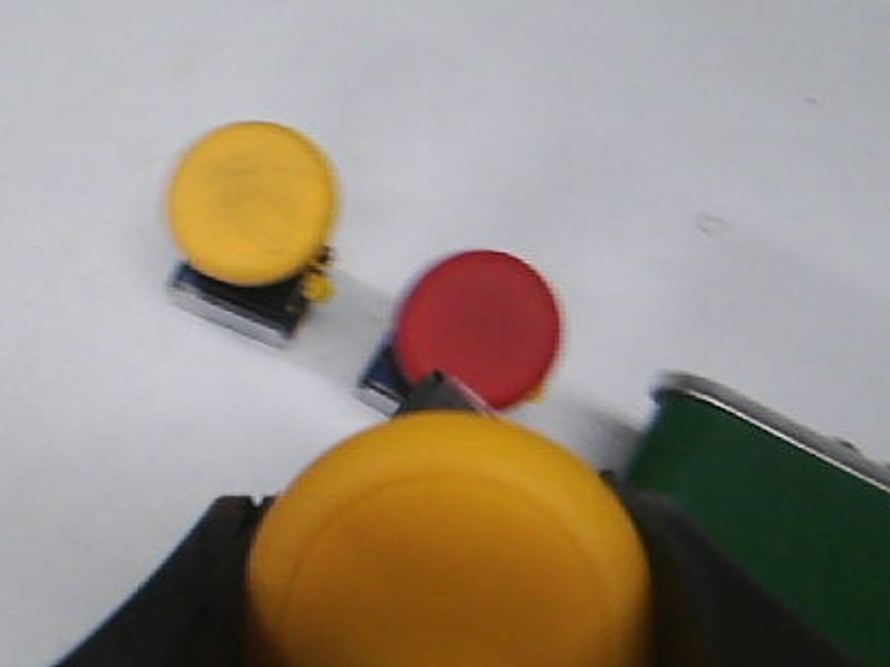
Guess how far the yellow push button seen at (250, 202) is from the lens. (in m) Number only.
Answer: 0.236
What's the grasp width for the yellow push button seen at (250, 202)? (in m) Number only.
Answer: 0.036
